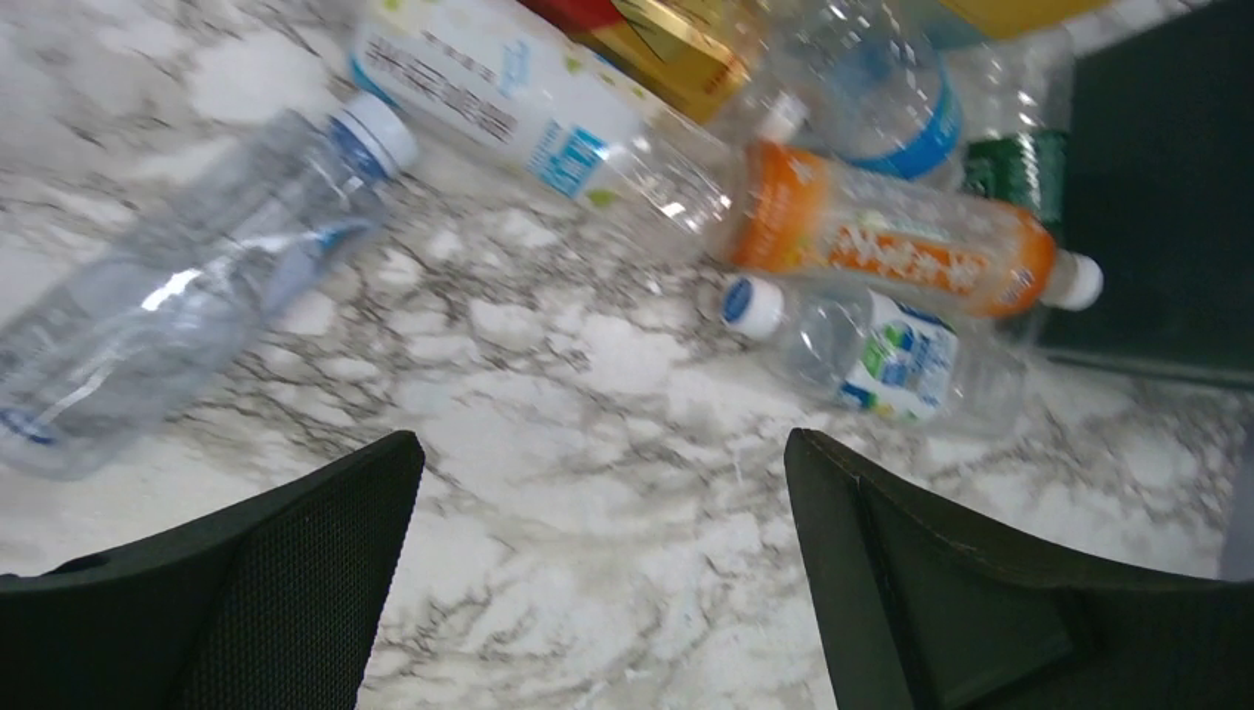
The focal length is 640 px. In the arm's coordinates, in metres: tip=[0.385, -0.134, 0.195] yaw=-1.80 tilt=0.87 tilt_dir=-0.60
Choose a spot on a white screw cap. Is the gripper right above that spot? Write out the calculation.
White screw cap: pixel (367, 117)
Going straight down, the gripper lands at: (466, 370)
Gap right in the image ≈ -0.044 m
Gap up in the image ≈ 0.105 m
Image right, in the arm's axes = (cos(yaw), sin(yaw)) = (cos(-1.80), sin(-1.80)) = (-0.227, -0.974)
Image up, in the arm's axes = (-sin(yaw), cos(yaw)) = (0.974, -0.227)
Move = gap right · image right + gap up · image up = -0.044 · (-0.227, -0.974) + 0.105 · (0.974, -0.227) = (0.112, 0.019) m
Goal = tip + move = (0.385, -0.134) + (0.112, 0.019) = (0.497, -0.115) m
Length of the move = √(0.112² + 0.019²) = 0.114 m
Lined up (within 0.02 m)? 0.114 ≥ 0.02, so no
